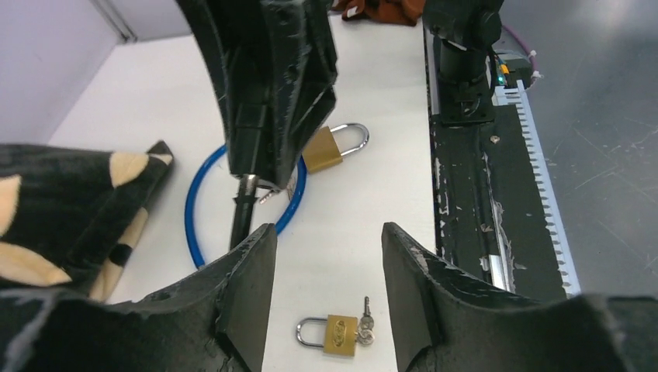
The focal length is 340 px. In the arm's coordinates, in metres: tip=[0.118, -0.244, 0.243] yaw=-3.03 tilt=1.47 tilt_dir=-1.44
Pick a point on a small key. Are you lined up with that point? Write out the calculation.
Small key: at (366, 325)
Going straight down, the gripper lands at: (388, 330)
Gap right in the image ≈ -0.021 m
Gap up in the image ≈ 0.006 m
Image right, in the arm's axes = (cos(yaw), sin(yaw)) = (cos(-3.03), sin(-3.03)) = (-0.994, -0.111)
Image up, in the arm's axes = (-sin(yaw), cos(yaw)) = (0.111, -0.994)
Move = gap right × image right + gap up × image up = -0.021 × (-0.994, -0.111) + 0.006 × (0.111, -0.994) = (0.022, -0.004) m
Goal = tip + move = (0.118, -0.244) + (0.022, -0.004) = (0.140, -0.248) m
Distance to move = √(0.022² + (-0.004)²) = 0.022 m
Lined up (within 0.02 m)? 0.022 ≥ 0.02, so no
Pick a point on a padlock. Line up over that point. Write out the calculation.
Padlock: at (323, 155)
Going straight down, the gripper lands at: (388, 330)
Gap right in the image ≈ -0.064 m
Gap up in the image ≈ 0.226 m
Image right, in the arm's axes = (cos(yaw), sin(yaw)) = (cos(-3.03), sin(-3.03)) = (-0.994, -0.111)
Image up, in the arm's axes = (-sin(yaw), cos(yaw)) = (0.111, -0.994)
Move = gap right × image right + gap up × image up = -0.064 × (-0.994, -0.111) + 0.226 × (0.111, -0.994) = (0.089, -0.218) m
Goal = tip + move = (0.118, -0.244) + (0.089, -0.218) = (0.207, -0.462) m
Distance to move = √(0.089² + (-0.218)²) = 0.235 m
Lined up already (within 0.02 m)? 0.235 ≥ 0.02, so no
